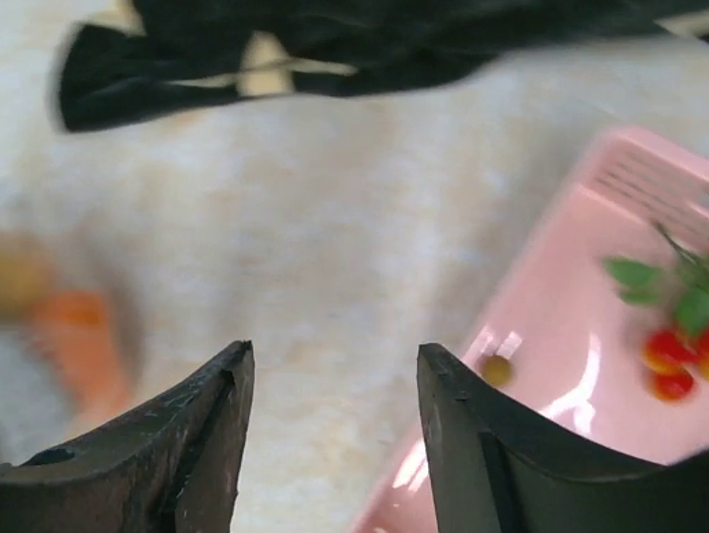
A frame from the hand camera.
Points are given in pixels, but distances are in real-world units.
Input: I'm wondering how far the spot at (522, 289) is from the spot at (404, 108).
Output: Straight line: 15.7cm.
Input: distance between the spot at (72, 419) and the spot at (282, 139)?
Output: Roughly 24.2cm in a straight line.
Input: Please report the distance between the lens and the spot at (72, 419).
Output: Maybe 26.3cm.
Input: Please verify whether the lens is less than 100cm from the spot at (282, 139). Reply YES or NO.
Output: YES
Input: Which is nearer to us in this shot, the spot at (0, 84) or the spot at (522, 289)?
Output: The spot at (522, 289).
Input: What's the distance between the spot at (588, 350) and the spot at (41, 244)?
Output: Approximately 42.0cm.
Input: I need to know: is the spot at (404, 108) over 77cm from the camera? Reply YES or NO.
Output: NO
